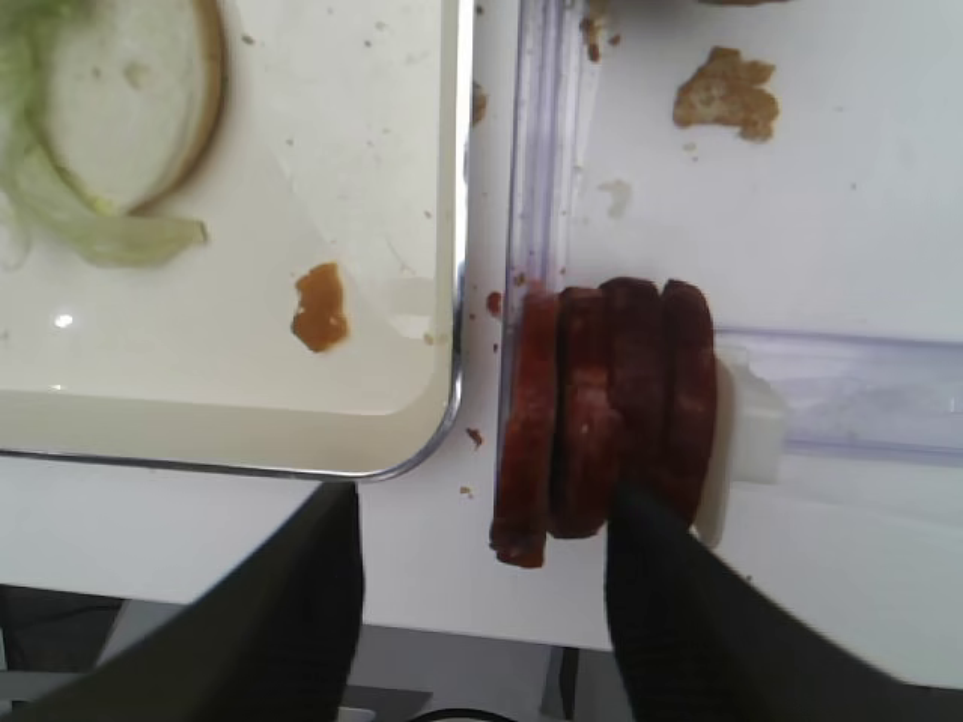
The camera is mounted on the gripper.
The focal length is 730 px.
- Gripper's leading side when heading for the brown crumb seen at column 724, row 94, camera view: left or right?
- Right.
- Which side border of the image, right or left, has more space between it and the brown crumb?
- Left.
- After a vertical flip (top swapped with bottom), which half of the image would the part of the tray seen at column 175, row 364 be in, right or left?
- Left.
- Which half of the frame is the better place to drop a tool that must not touch the part of the tray seen at column 175, row 364, left or right?
- Right.
